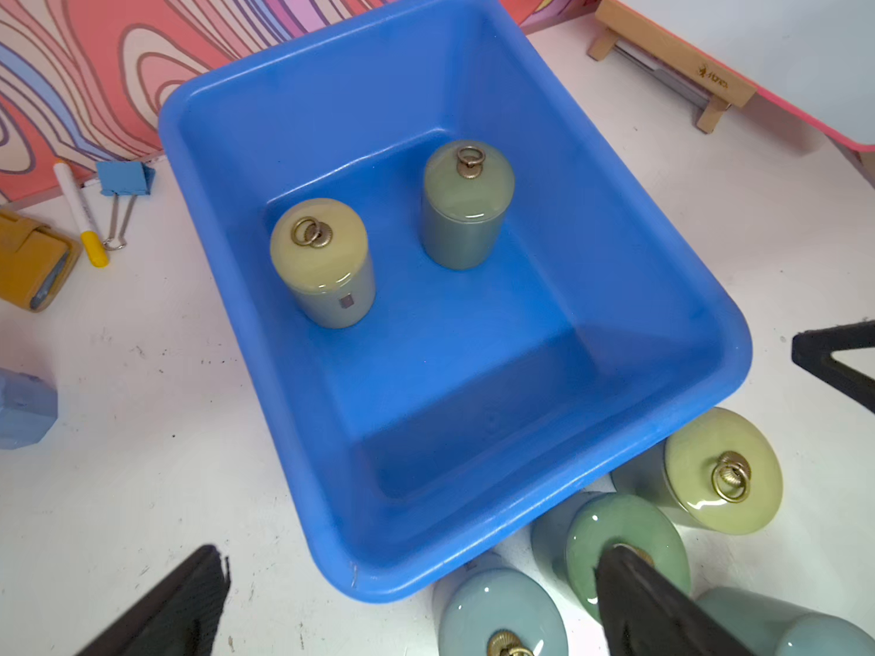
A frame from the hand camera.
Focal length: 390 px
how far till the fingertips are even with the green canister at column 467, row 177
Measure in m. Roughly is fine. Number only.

0.29

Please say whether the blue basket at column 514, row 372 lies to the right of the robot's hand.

Yes

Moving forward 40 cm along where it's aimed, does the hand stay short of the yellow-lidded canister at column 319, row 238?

No

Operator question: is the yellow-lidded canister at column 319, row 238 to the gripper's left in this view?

Yes

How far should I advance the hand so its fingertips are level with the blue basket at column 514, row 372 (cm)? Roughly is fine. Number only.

26

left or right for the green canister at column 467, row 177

right

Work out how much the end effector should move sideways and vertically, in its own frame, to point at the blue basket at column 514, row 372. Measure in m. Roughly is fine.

right by 0.10 and down by 0.10

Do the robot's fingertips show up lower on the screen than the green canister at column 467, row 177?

Yes

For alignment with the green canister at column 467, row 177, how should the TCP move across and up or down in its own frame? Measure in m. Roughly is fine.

right by 0.05 and up by 0.06

